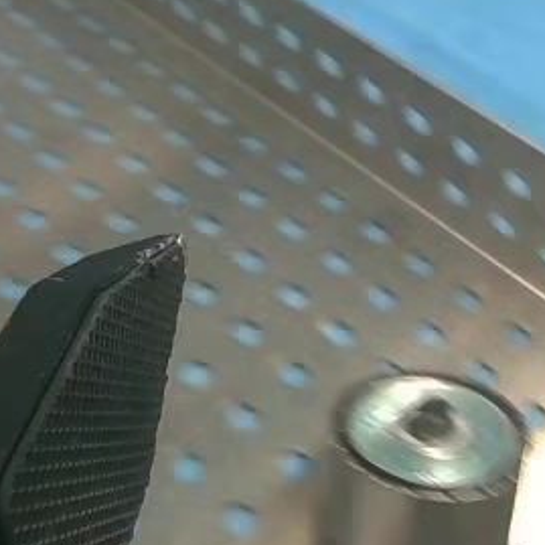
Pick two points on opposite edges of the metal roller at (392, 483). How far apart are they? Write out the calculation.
True size: about 4.0 cm
Opposite edges: (327, 472), (512, 503)
Size in pixels = sqrt((512 - 327)^2 + (503 - 472)^2) = 188 px
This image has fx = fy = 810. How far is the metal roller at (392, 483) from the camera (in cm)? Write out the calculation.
Distance from the camera = focal length * true size / size in pixels = 810 * 4.0 / 188 = 17.2 cm
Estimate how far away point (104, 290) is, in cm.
8.0
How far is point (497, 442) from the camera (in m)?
0.17
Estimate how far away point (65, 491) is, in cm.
6.7
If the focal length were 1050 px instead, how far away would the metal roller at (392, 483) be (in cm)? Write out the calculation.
Distance from the camera = focal length * true size / size in pixels = 1050 * 4.0 / 188 = 22.3 cm
